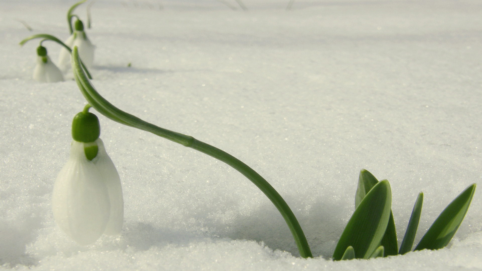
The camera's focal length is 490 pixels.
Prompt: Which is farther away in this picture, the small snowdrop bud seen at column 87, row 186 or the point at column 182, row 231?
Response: the point at column 182, row 231

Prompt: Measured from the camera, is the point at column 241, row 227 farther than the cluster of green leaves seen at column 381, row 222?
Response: yep

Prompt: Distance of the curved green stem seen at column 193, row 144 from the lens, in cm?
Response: approx. 9.1 cm

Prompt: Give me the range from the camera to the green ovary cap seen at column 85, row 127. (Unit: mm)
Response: approx. 88 mm

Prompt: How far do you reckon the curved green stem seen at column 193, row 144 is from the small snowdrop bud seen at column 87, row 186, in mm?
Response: approx. 21 mm

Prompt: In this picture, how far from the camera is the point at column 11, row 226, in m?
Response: approx. 0.112 m

